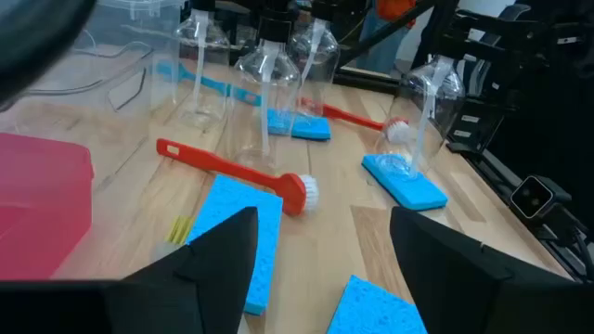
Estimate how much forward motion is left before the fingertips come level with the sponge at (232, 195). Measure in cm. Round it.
13 cm
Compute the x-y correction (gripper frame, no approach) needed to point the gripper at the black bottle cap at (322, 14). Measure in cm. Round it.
2 cm right, 11 cm up
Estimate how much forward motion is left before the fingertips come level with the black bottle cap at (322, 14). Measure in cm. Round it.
32 cm
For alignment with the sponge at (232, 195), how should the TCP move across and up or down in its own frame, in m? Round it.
0.07 m left, 0.05 m down
